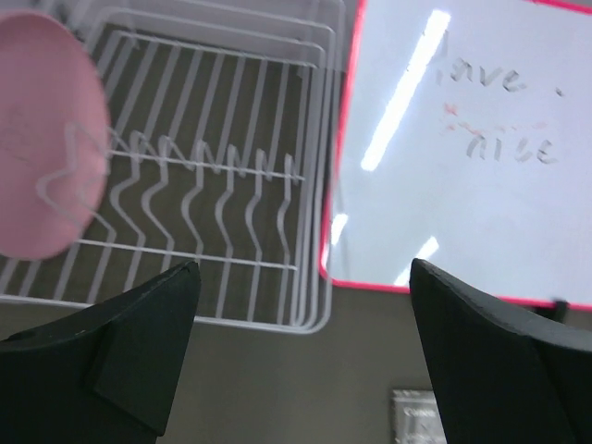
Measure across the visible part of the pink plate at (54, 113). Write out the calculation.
Actual span: about 19.8 cm
Edge pixels: (54, 20), (54, 254)
Span in pixels = 254 - 20 = 234 px
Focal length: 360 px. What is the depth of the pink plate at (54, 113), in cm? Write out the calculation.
Distance from the camera = focal length * actual span / span in pixels = 360 * 19.8 / 234 = 30.5 cm
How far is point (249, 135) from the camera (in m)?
0.461
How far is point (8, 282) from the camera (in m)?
0.349
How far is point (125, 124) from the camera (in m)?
0.443
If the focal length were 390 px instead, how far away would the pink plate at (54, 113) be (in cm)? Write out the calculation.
Distance from the camera = focal length * actual span / span in pixels = 390 * 19.8 / 234 = 33.0 cm
